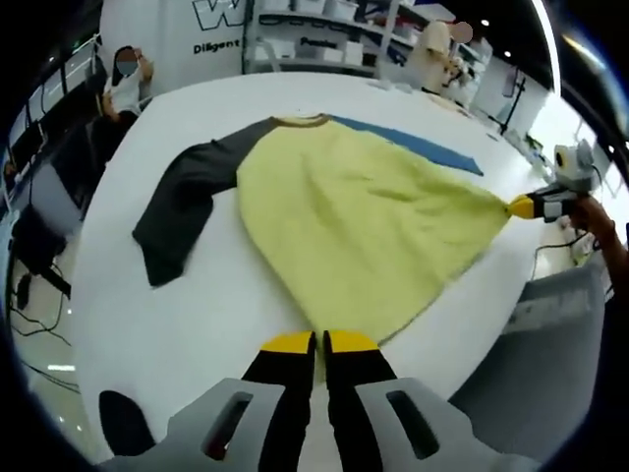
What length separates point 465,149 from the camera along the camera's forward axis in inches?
20.17

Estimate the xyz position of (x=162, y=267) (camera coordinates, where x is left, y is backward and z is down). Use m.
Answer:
(0.160, -0.168, 0.033)

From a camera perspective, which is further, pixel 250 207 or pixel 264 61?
pixel 264 61

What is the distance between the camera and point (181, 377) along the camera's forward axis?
0.12 metres

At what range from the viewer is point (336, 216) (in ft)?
0.72

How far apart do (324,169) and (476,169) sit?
462 millimetres

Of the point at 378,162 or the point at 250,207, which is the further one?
the point at 378,162

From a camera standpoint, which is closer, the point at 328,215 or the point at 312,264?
the point at 312,264

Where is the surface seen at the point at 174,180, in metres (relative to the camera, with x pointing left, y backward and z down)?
(0.207, -0.240, -0.079)

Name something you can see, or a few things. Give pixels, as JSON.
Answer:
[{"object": "white table", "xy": [128, 324]}, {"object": "person", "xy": [123, 84]}]

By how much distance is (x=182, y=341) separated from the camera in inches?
5.46

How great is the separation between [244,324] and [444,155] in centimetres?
53.8

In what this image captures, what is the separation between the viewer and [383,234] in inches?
8.61

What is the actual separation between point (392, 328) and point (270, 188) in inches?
7.81

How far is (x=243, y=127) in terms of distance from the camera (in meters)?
0.36

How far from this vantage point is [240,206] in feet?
0.75

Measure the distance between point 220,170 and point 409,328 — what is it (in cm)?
30.6

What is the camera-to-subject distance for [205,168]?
0.26 m
